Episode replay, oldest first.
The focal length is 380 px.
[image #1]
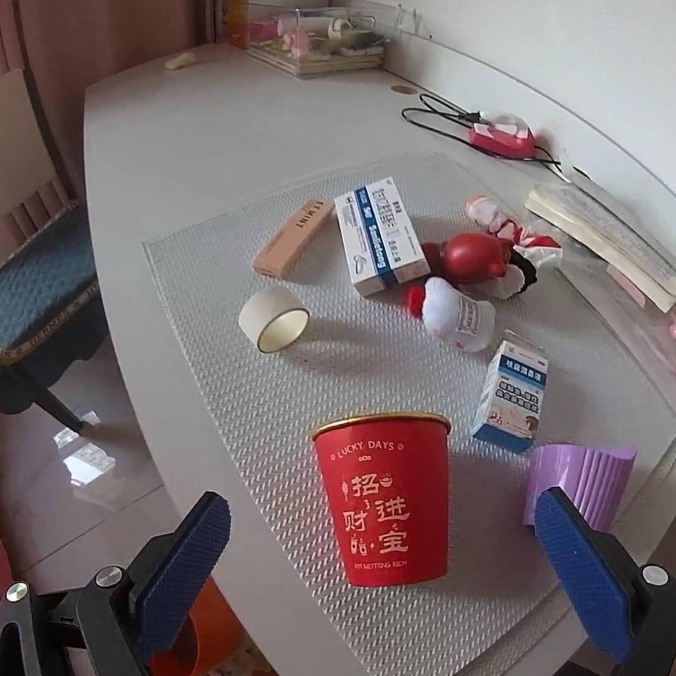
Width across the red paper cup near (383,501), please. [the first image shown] 59 mm
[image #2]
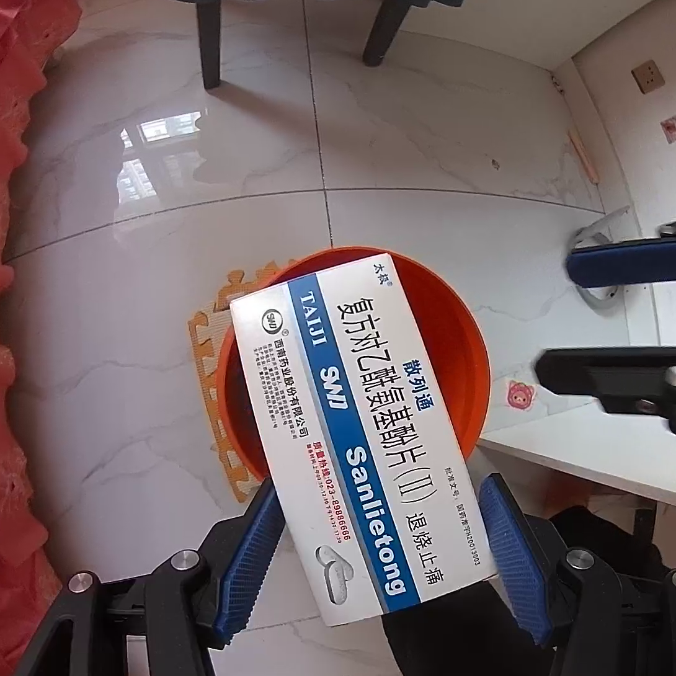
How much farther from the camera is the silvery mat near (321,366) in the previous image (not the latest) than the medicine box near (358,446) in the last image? 151 mm
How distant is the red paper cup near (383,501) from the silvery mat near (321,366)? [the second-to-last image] 117 mm
